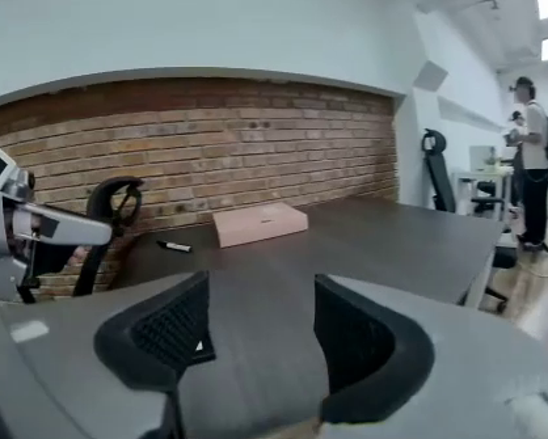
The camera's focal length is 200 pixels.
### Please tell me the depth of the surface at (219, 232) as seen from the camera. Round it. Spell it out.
Sixty-two centimetres

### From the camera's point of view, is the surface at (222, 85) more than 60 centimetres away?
Yes

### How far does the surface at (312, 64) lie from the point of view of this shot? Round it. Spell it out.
Seventy-six centimetres

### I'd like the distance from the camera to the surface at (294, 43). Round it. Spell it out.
Seventy centimetres

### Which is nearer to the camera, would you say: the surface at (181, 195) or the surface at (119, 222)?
The surface at (119, 222)

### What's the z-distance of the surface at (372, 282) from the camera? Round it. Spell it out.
Forty centimetres

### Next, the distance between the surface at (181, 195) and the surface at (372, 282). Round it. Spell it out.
Seventy-six centimetres

